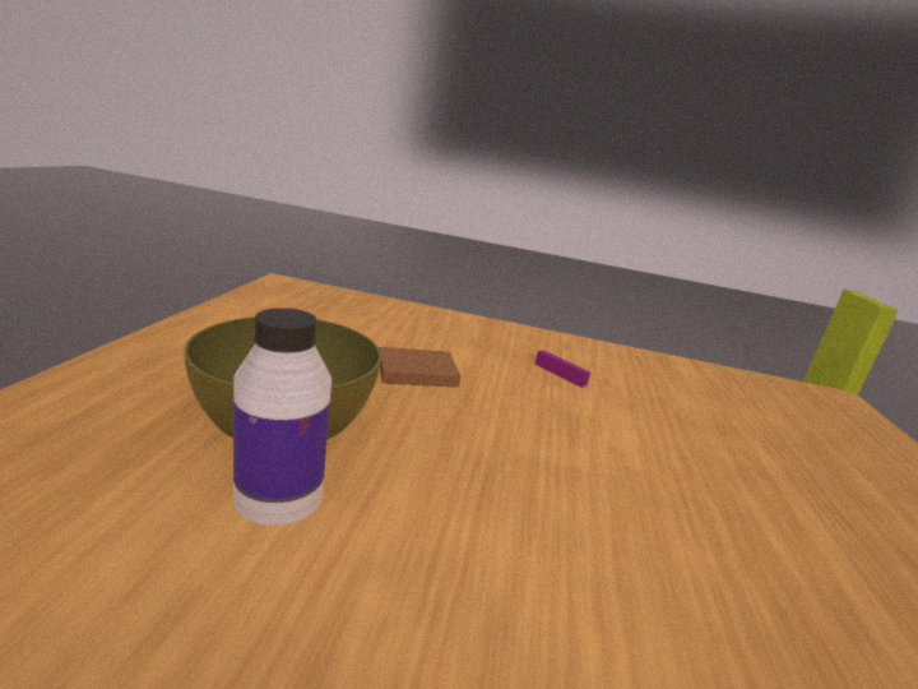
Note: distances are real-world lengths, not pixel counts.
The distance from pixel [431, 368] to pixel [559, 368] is 139 millimeters.
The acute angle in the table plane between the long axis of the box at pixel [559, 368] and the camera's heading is 48°.
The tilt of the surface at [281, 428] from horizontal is 90°.
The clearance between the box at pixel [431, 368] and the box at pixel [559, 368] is 96 millimeters.
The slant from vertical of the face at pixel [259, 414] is 1°.
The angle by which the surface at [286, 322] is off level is 1°.
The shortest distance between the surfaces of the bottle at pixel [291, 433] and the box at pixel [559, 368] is 290 millimeters.
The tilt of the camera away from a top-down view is 69°.
